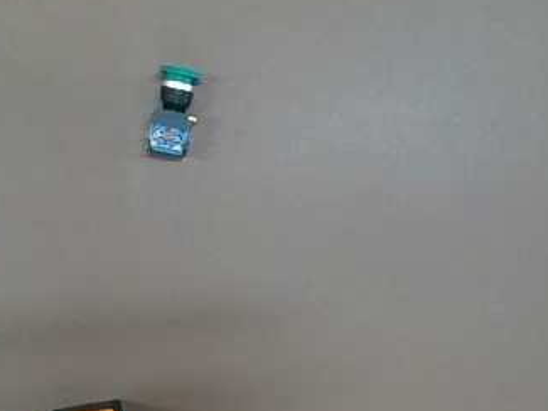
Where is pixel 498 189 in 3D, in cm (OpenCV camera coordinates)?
(21.0, -1.4, 62.2)

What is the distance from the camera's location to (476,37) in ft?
2.037

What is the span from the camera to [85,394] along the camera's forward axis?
24.52 inches

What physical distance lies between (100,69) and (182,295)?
226 millimetres

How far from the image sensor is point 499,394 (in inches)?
24.59

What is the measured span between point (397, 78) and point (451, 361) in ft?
0.897

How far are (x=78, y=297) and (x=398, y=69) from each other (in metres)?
0.371

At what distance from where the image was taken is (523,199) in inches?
24.52

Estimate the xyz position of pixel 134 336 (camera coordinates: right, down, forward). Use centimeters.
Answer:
(-13.6, 12.7, 62.3)

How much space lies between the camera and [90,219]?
62.2 centimetres

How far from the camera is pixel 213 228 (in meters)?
0.623

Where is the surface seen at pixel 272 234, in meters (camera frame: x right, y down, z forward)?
(-0.002, 0.029, 0.623)

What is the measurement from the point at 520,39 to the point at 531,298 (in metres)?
0.241

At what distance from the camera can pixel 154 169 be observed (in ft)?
2.040

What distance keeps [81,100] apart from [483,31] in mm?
376

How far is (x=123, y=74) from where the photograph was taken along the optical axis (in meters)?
0.621

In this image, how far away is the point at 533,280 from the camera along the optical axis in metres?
0.623

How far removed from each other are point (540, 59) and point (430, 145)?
0.411 feet
